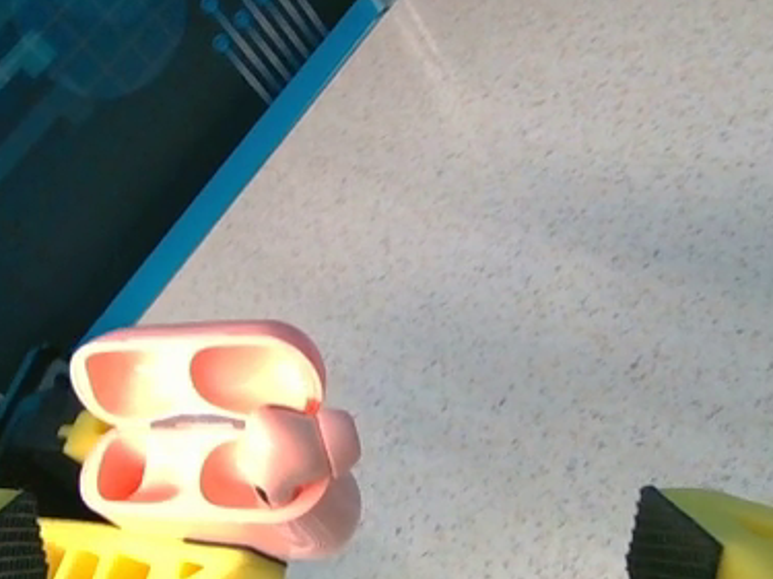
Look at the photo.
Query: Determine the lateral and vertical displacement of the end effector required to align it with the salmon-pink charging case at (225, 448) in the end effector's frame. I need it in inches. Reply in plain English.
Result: The sideways and vertical offset from the gripper's axis to the salmon-pink charging case at (225, 448) is 1 in to the left and 2 in down.
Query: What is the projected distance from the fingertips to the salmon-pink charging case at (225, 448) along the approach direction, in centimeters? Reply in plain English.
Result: For the fingertips to be even with the salmon-pink charging case at (225, 448), the arm must advance 6 cm.
